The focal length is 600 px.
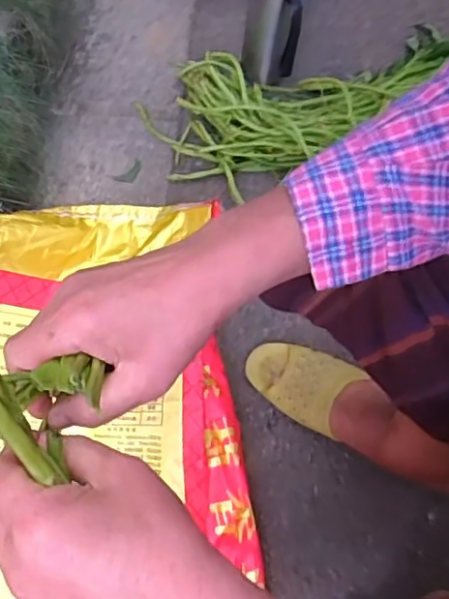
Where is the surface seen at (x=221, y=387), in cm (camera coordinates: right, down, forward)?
(-1.1, 10.3, 72.9)

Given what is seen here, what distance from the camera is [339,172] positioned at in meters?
0.327

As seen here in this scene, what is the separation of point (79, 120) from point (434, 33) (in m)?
0.599

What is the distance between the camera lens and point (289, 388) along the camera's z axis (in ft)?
2.514

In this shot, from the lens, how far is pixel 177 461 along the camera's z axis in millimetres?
679

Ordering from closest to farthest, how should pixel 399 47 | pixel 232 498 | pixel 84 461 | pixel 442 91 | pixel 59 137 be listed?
pixel 84 461, pixel 442 91, pixel 232 498, pixel 59 137, pixel 399 47

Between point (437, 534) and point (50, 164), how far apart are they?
2.325 ft

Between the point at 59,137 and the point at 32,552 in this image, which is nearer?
the point at 32,552

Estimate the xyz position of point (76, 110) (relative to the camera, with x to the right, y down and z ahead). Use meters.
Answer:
(-0.247, -0.312, 0.955)

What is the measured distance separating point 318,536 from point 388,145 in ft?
1.802

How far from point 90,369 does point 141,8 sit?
3.105ft

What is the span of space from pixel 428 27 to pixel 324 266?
893mm

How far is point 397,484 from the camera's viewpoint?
0.741 metres

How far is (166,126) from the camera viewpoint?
957mm

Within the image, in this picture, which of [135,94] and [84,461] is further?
[135,94]

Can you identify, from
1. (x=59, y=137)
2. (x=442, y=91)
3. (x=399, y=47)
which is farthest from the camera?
(x=399, y=47)

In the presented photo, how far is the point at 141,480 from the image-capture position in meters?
0.282

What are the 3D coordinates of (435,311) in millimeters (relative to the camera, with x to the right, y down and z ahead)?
(137, 7, 442)

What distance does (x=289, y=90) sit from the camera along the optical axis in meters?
0.978

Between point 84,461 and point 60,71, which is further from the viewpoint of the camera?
point 60,71

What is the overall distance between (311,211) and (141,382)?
0.407 ft

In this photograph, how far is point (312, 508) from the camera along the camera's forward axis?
2.472ft

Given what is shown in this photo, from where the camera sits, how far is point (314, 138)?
884mm
